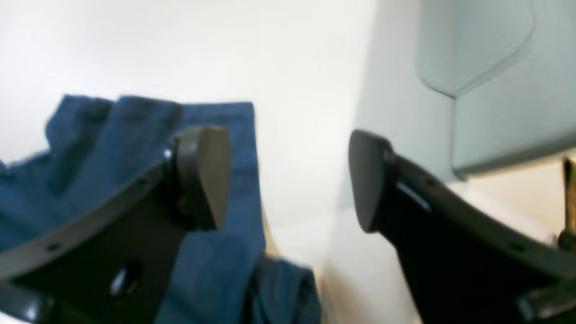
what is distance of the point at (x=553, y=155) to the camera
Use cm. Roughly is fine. 20 cm.
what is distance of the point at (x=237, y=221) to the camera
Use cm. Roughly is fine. 20 cm.
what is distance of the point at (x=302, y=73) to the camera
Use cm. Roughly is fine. 26 cm.
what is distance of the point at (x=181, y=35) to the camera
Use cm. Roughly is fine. 23 cm.
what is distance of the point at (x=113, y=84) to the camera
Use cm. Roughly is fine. 21 cm.
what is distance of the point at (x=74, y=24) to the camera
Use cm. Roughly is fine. 21 cm.
